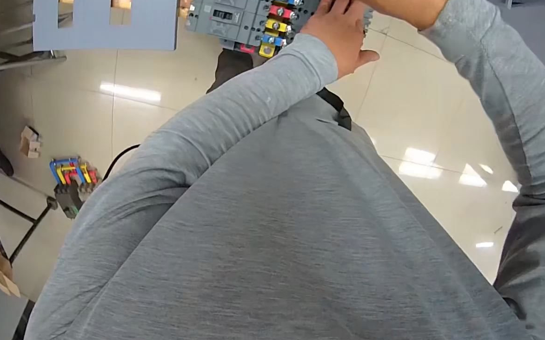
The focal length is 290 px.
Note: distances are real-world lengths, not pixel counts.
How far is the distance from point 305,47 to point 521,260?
0.334 m

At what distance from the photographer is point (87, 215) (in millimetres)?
209

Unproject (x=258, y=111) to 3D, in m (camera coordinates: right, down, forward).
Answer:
(-0.016, -0.066, 0.320)

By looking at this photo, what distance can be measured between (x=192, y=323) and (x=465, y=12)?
258 millimetres

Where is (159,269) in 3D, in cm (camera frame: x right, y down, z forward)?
(-7.2, 6.5, 16.6)

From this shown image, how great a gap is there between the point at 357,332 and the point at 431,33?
8.08 inches

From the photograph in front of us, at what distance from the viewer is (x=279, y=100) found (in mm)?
329

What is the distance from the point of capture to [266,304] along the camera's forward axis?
0.153 m

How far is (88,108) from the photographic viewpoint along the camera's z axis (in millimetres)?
1232

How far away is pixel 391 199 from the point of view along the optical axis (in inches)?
9.30

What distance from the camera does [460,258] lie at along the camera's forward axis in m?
0.200

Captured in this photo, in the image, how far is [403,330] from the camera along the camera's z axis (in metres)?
0.150

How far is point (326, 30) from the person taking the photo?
1.107 feet

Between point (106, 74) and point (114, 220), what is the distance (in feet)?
4.097

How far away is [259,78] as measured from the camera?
32.1 centimetres

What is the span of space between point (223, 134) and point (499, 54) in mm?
266

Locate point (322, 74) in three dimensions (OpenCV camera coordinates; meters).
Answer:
(0.062, -0.119, 0.341)
